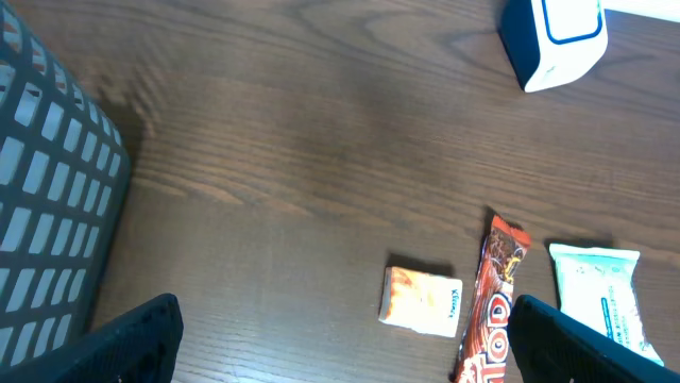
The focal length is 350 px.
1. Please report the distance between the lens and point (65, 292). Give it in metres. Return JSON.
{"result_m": 0.272}
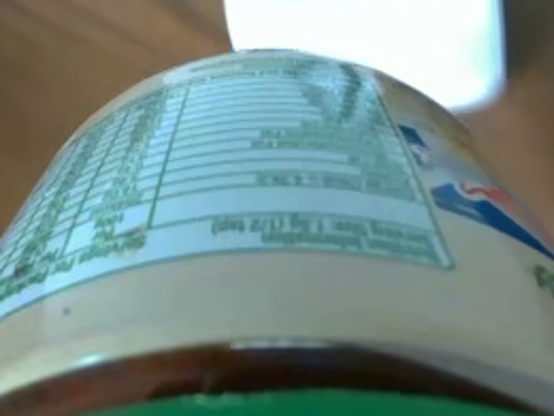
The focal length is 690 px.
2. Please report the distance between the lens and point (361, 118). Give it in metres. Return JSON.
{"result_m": 0.073}
